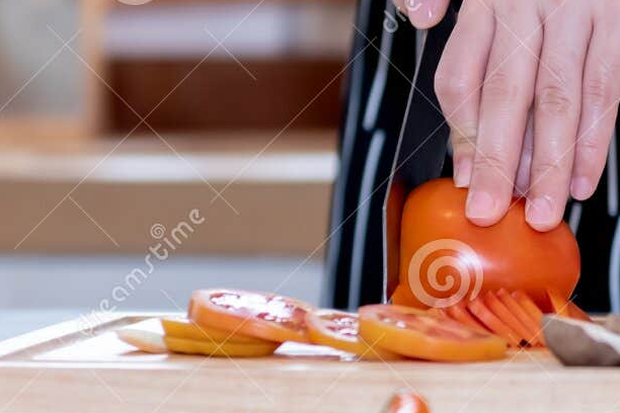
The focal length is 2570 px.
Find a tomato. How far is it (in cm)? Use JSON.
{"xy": [476, 251], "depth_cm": 91.0}
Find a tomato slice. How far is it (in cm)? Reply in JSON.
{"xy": [427, 335], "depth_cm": 83.1}
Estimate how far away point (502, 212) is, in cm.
91.2
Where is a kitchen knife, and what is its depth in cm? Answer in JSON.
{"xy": [419, 135], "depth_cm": 95.4}
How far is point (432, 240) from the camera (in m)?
0.917
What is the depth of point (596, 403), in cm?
79.9
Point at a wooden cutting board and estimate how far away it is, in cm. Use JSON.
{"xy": [481, 387], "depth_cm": 80.4}
